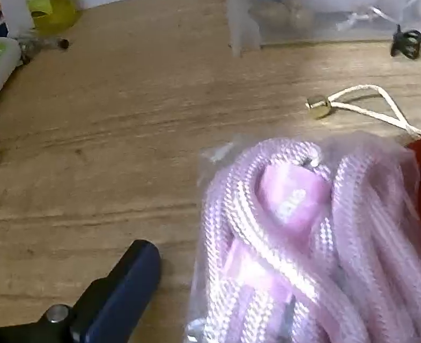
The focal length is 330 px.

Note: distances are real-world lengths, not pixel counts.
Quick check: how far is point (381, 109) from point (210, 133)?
8.9 centimetres
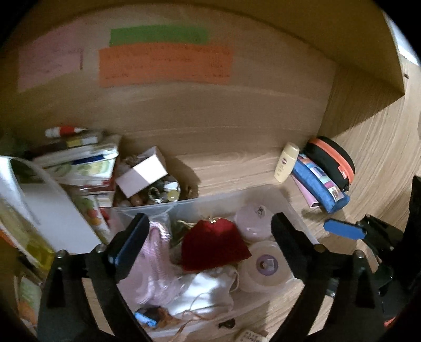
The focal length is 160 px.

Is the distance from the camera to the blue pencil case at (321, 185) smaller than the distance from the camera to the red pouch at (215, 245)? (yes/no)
no
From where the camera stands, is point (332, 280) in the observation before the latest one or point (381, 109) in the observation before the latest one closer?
point (332, 280) in the observation before the latest one
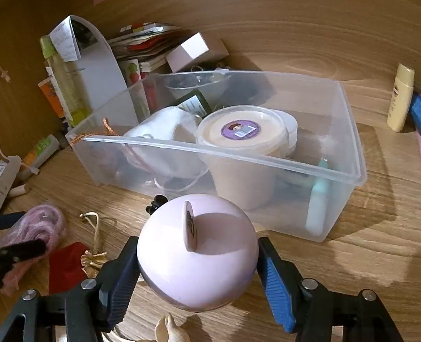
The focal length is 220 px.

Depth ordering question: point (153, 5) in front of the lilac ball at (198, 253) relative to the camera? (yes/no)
no
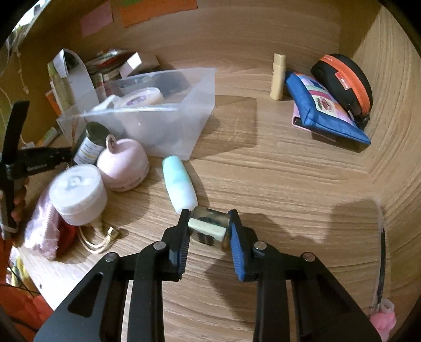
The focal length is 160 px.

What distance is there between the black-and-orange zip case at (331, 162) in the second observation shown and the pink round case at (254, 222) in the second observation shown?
26.8 centimetres
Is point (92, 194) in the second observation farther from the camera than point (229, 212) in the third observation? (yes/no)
yes
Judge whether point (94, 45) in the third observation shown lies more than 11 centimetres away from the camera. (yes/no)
yes
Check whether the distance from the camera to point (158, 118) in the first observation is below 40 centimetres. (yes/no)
yes
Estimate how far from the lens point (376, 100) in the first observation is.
15.6 centimetres
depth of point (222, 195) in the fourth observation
15.9 centimetres
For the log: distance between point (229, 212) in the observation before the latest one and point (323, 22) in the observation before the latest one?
31.4 centimetres
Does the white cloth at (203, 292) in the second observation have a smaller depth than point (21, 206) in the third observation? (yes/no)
yes
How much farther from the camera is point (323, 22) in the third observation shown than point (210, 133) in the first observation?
6.8 centimetres
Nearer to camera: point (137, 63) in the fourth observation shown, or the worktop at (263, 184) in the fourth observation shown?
the worktop at (263, 184) in the fourth observation shown
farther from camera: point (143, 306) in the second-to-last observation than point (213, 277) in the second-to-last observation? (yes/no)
yes
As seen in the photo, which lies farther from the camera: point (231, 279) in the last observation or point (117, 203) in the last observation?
point (117, 203) in the last observation
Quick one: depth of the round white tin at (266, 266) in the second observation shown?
15.9 centimetres
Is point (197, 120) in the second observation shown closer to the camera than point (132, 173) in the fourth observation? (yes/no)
no
